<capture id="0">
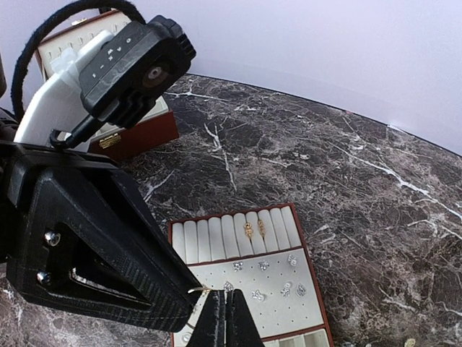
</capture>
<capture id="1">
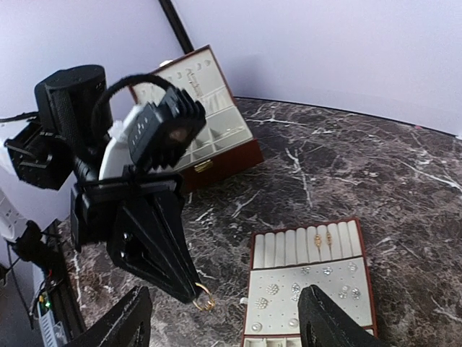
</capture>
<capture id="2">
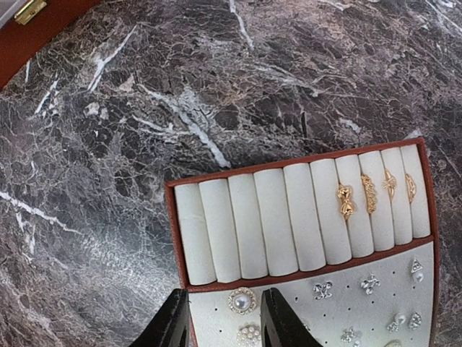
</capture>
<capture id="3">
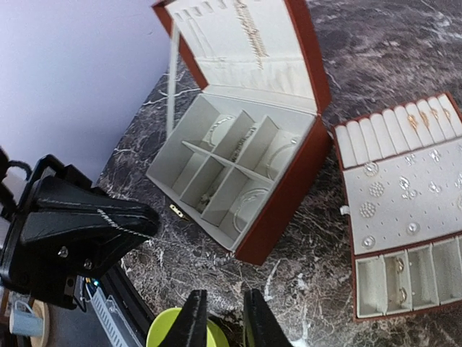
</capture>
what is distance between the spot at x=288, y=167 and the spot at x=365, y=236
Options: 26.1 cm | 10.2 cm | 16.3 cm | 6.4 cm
10.2 cm
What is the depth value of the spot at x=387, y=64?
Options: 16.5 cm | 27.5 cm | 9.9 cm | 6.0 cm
27.5 cm
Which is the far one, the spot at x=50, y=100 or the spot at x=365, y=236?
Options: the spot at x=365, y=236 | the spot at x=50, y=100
the spot at x=50, y=100
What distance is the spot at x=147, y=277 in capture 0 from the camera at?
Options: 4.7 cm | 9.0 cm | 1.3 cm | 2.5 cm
9.0 cm
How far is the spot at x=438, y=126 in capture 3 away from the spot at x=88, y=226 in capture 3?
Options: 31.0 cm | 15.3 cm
31.0 cm
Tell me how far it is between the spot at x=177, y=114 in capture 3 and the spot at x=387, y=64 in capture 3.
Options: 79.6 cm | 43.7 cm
43.7 cm
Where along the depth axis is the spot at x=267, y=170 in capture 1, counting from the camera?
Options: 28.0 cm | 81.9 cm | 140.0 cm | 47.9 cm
47.9 cm
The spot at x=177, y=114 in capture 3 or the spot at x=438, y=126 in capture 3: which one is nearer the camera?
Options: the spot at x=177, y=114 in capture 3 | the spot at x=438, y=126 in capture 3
the spot at x=438, y=126 in capture 3
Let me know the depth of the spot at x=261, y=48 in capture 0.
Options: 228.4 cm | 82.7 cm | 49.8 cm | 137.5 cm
49.8 cm
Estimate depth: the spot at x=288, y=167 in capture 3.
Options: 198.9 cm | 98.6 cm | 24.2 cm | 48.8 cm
24.2 cm
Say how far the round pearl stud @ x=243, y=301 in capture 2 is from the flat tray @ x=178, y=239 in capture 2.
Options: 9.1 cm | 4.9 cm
4.9 cm
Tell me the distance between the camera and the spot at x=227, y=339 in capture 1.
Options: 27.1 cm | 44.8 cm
27.1 cm
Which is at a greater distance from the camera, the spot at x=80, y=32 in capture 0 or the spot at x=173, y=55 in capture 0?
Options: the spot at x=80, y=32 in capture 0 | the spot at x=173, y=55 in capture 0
the spot at x=80, y=32 in capture 0
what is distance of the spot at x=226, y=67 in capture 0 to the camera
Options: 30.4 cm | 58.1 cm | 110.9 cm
58.1 cm
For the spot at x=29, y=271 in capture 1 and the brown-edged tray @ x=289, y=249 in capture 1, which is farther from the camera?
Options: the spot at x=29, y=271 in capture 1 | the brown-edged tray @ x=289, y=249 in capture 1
the spot at x=29, y=271 in capture 1
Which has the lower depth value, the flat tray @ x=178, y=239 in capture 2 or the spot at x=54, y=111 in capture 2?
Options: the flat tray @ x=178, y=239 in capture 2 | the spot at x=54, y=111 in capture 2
the flat tray @ x=178, y=239 in capture 2
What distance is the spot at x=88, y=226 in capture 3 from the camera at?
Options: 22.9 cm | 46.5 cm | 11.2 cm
11.2 cm
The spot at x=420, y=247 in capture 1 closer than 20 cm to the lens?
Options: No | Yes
No
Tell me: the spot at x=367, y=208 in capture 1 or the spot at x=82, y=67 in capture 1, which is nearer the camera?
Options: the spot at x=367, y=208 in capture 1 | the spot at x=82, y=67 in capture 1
the spot at x=82, y=67 in capture 1
